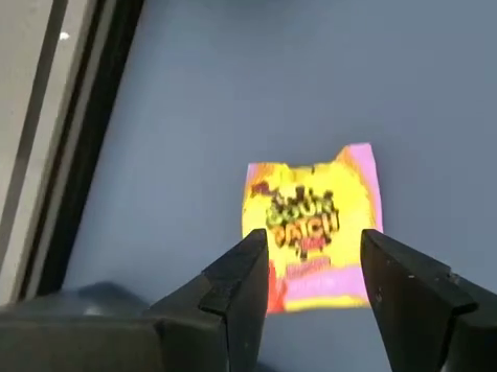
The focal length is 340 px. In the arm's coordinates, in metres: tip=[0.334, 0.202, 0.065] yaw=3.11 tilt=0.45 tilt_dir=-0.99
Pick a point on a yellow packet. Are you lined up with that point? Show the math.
Yellow packet: pixel (315, 203)
Spot straight below the gripper: (340, 231)
Error right in the image ≈ -0.011 m
Error up in the image ≈ 0.015 m
Image right, in the arm's axes = (cos(yaw), sin(yaw)) = (cos(3.11), sin(3.11)) = (-1.000, 0.032)
Image up, in the arm's axes = (-sin(yaw), cos(yaw)) = (-0.032, -1.000)
Move = error right × image right + error up × image up = -0.011 × (-1.000, 0.032) + 0.015 × (-0.032, -1.000) = (0.011, -0.015) m
New position = tip + move = (0.334, 0.202) + (0.011, -0.015) = (0.345, 0.187) m
Length of the move = √(0.011² + (-0.015)²) = 0.019 m
Lined up (within 0.02 m)? 0.019 < 0.02, so yes
